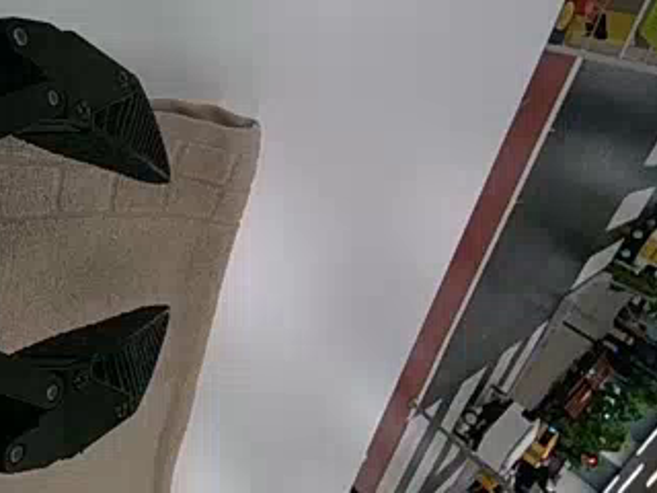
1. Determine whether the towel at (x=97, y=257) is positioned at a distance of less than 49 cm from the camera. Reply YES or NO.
YES
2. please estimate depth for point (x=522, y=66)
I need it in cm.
50.3 cm
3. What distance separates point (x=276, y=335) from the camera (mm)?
437 mm
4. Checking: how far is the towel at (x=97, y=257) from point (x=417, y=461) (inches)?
207.5 in
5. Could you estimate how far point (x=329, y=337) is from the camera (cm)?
51.1 cm
